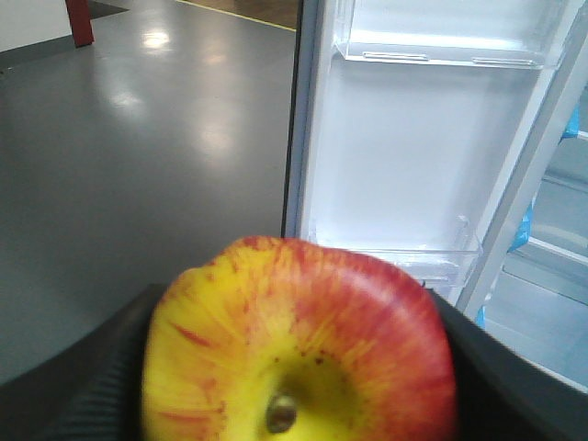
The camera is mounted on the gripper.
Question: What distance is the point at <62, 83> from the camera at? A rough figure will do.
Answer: Somewhere near 117 in.

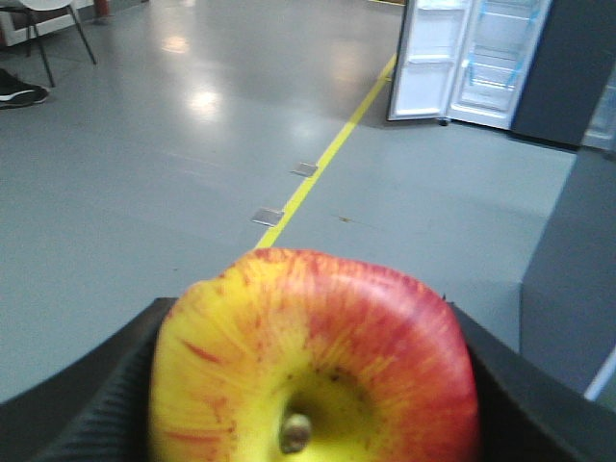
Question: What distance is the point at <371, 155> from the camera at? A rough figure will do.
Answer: Somewhere near 99 in.

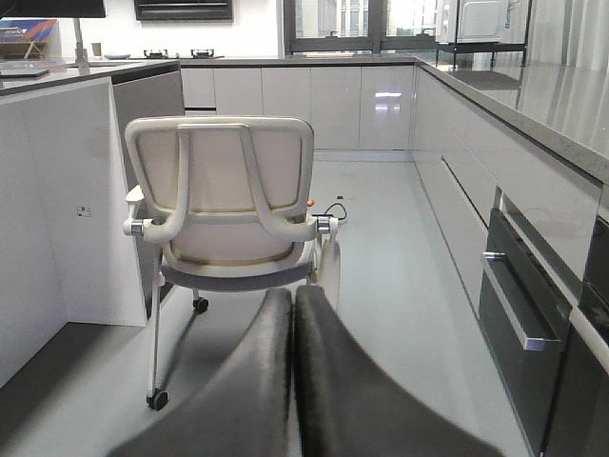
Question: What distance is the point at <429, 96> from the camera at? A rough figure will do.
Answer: Somewhere near 108 in.

